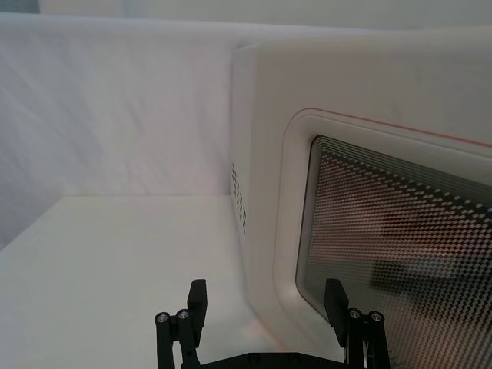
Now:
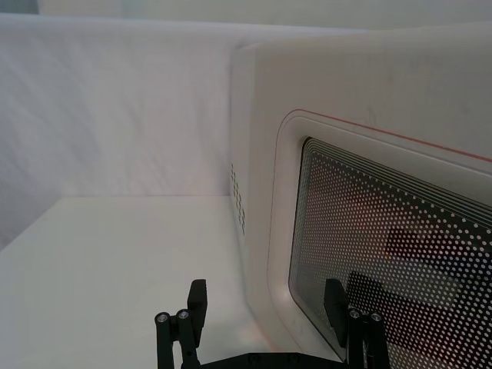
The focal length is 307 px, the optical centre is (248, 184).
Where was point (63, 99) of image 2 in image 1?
[63, 98]
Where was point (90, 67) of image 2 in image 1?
[90, 66]
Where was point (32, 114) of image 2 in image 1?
[33, 113]
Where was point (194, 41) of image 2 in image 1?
[195, 40]
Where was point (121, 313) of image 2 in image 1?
[122, 312]
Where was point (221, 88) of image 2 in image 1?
[221, 87]
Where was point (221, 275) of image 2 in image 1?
[221, 274]
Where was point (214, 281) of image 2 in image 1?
[214, 281]
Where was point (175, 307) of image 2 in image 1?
[175, 307]
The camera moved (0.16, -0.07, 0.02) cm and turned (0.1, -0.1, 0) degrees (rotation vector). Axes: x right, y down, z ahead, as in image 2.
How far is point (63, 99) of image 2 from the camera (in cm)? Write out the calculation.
In image 1: (63, 98)
Lens distortion: small
Without the rotation = (63, 98) rotated by (-0.1, 0.1, 0) degrees = (64, 99)
Shift in x = 64 - 63 = 1 px, too small to triangulate
Estimated depth ~ 48.7 cm
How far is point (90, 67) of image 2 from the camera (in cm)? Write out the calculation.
In image 1: (90, 66)
Lens distortion: small
Without the rotation = (90, 66) rotated by (-0.1, 0.1, 0) degrees = (91, 67)
Shift in x = 91 - 90 = 1 px, too small to triangulate
Estimated depth ~ 47.1 cm
